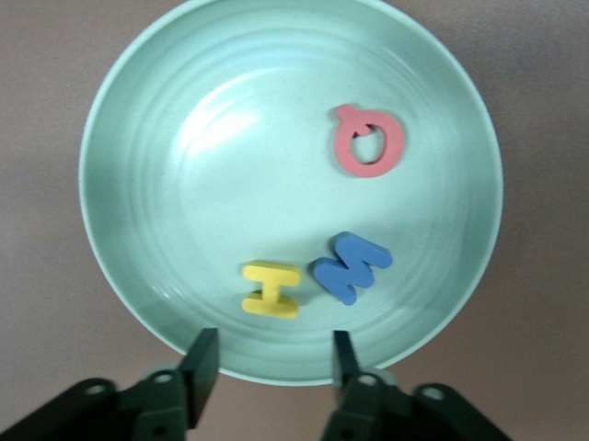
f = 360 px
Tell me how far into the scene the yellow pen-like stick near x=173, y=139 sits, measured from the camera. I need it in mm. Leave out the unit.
not in this picture
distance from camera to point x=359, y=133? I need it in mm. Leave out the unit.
169
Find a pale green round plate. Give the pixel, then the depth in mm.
x=138, y=267, 198 millimeters
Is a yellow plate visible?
no
